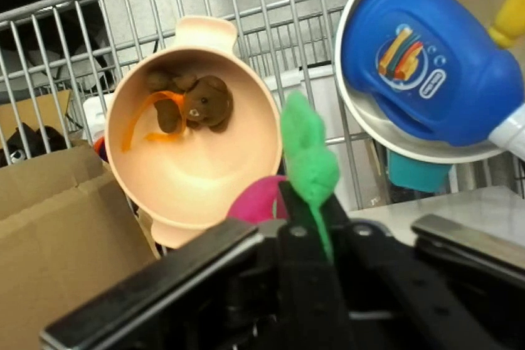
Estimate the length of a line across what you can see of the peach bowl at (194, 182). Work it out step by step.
Real size: about 11.9 cm
Opposite edges: (113, 173), (262, 83)
Size in pixels = sqrt((262 - 113)^2 + (173 - 83)^2) = 174 px
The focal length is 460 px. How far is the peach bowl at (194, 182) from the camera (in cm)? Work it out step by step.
Depth = focal length * real size / size in pixels = 460 * 11.9 / 174 = 31.5 cm
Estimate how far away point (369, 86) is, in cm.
27.6
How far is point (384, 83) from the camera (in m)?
0.265
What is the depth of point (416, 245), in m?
0.122
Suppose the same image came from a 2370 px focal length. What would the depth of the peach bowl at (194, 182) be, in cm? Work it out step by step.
Depth = focal length * real size / size in pixels = 2370 * 11.9 / 174 = 162.1 cm
